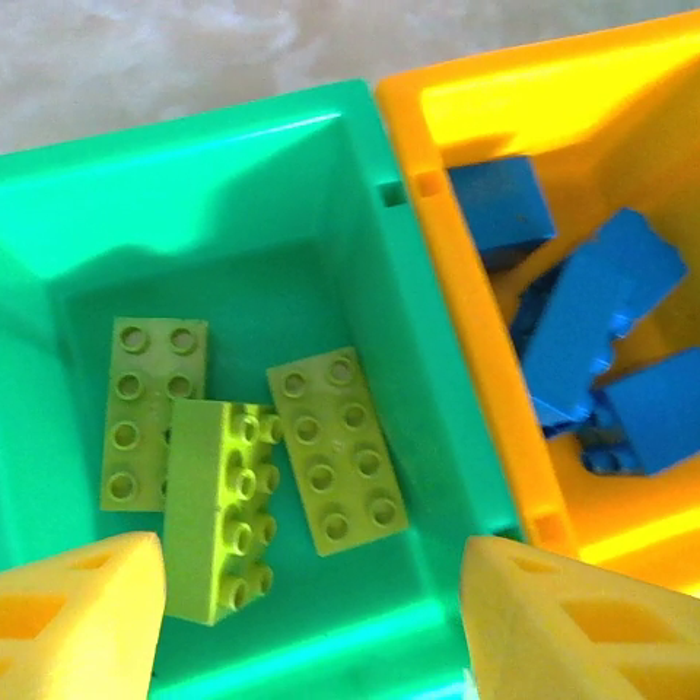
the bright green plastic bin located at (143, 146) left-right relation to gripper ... left
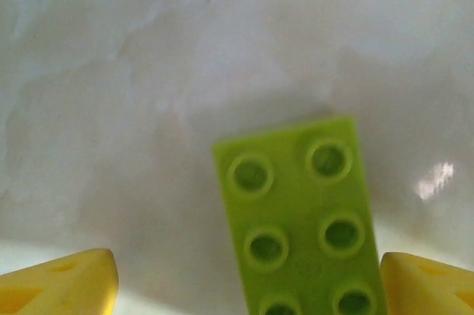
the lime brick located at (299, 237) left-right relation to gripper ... right
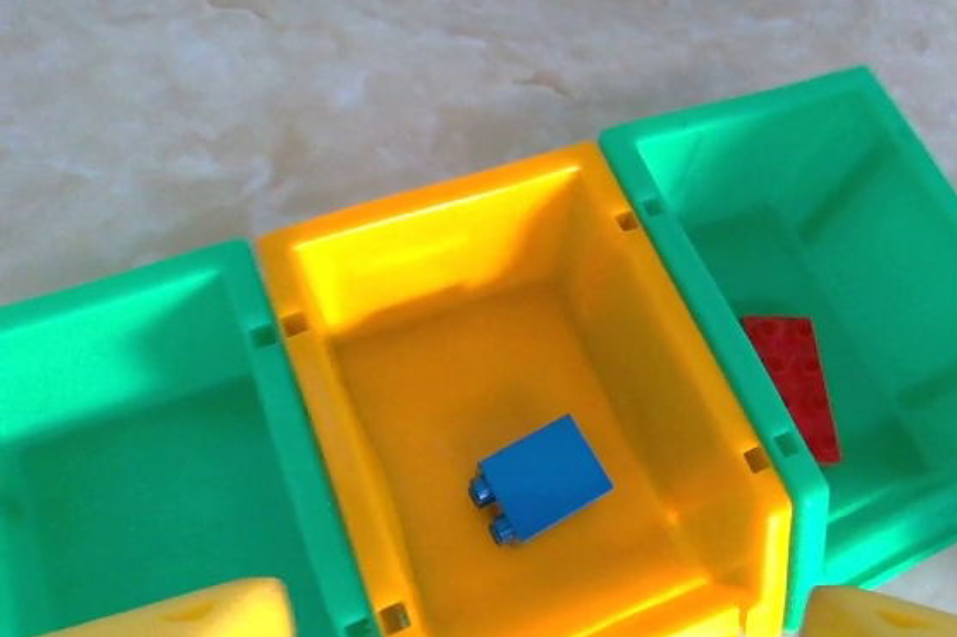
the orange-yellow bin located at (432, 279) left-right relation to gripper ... left
